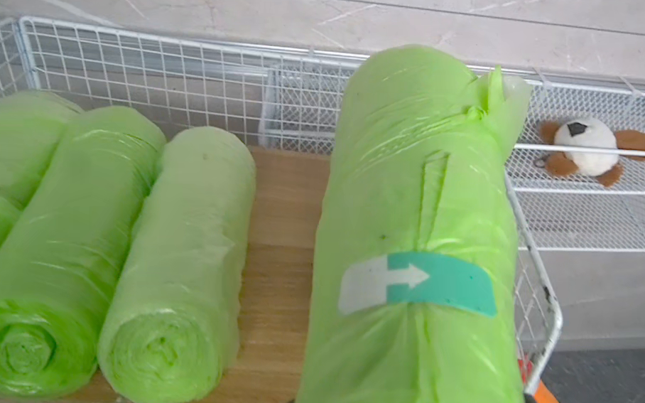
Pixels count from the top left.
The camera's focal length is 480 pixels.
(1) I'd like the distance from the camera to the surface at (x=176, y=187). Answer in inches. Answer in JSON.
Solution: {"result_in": 9.5}
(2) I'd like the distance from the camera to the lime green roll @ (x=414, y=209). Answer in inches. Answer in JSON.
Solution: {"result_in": 3.7}
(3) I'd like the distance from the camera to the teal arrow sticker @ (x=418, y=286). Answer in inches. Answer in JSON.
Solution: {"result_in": 3.2}
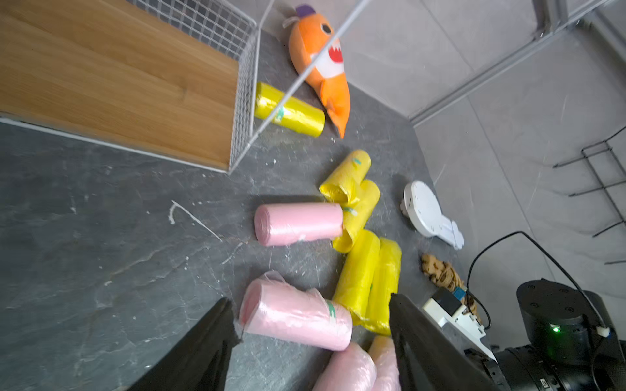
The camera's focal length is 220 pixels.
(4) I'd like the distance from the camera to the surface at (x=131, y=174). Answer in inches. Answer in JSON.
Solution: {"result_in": 9.0}
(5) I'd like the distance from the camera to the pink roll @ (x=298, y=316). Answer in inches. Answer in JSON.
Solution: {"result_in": 9.4}
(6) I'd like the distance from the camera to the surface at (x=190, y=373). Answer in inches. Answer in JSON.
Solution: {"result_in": 2.5}
